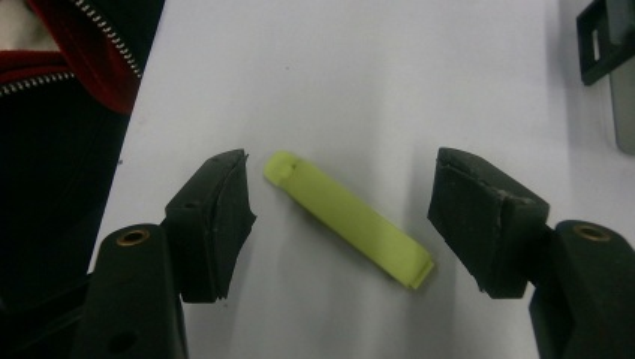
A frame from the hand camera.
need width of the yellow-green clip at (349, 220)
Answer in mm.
13 mm

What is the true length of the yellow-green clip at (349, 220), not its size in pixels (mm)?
67 mm

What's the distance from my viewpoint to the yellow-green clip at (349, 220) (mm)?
103 mm

